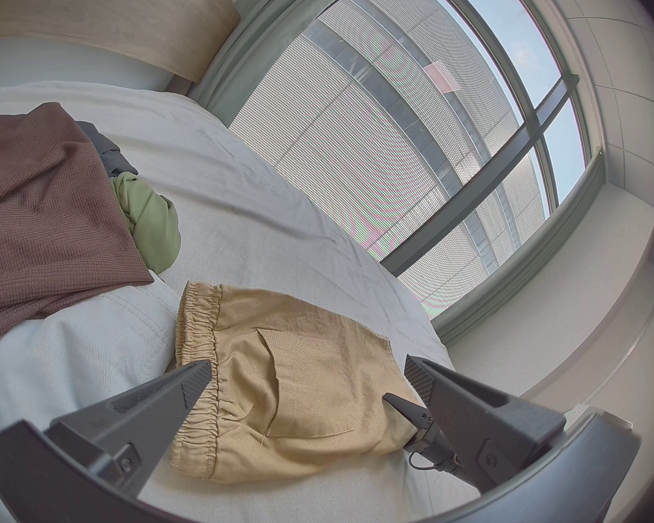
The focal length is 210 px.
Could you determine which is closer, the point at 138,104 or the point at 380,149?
the point at 138,104

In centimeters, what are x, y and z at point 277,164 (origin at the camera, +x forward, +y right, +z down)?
(104.0, -26.0, -52.9)

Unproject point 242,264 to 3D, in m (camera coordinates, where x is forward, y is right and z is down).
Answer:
(0.300, -0.128, 0.005)

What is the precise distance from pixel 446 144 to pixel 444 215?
1.512 feet

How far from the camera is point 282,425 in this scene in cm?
14.0

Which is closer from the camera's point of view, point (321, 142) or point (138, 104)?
point (138, 104)

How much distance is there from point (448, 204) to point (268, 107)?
126.7 cm

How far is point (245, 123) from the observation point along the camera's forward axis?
0.897 metres

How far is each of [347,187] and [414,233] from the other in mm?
594

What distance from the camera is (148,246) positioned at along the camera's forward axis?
15.7cm

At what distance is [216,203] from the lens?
13.53 inches

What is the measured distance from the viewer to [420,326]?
0.981 m

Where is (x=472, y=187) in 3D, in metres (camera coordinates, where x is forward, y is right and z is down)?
(1.224, 1.000, -0.496)

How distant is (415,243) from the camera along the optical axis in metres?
1.376

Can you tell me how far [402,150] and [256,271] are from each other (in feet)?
3.833

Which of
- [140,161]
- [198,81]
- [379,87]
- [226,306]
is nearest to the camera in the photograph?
[226,306]

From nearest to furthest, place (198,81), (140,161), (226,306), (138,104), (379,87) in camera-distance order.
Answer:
(226,306) < (140,161) < (138,104) < (198,81) < (379,87)

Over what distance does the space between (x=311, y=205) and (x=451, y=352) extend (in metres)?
1.845

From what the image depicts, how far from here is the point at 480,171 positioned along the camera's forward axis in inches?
47.86

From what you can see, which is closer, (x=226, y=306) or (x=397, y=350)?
(x=226, y=306)

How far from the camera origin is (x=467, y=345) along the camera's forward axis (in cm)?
166.0

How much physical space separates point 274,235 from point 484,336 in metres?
2.059

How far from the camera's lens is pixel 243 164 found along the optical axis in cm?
61.3
